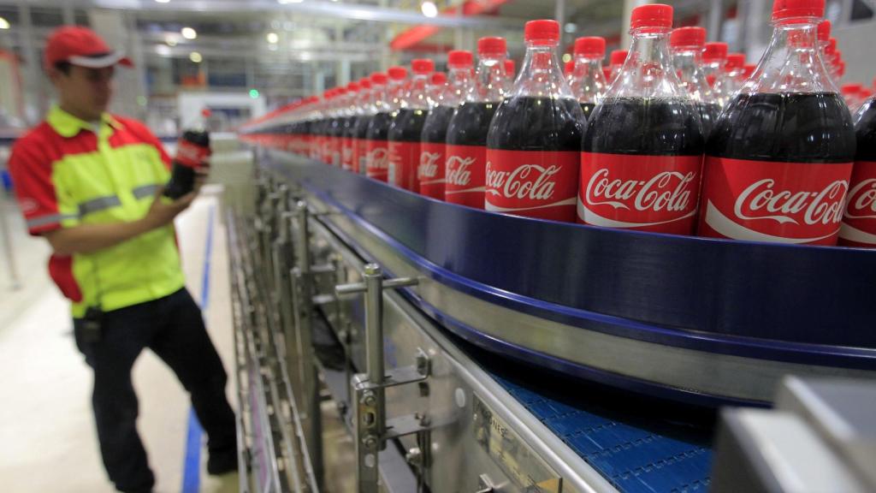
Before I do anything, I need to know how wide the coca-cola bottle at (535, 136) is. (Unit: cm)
I'd estimate 7.8 centimetres.

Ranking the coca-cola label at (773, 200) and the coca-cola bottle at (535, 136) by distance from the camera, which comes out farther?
It would be the coca-cola bottle.

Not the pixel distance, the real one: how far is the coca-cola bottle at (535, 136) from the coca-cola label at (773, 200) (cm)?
The distance is about 18.6 centimetres.

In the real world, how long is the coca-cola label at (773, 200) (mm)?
Estimated 99 millimetres.

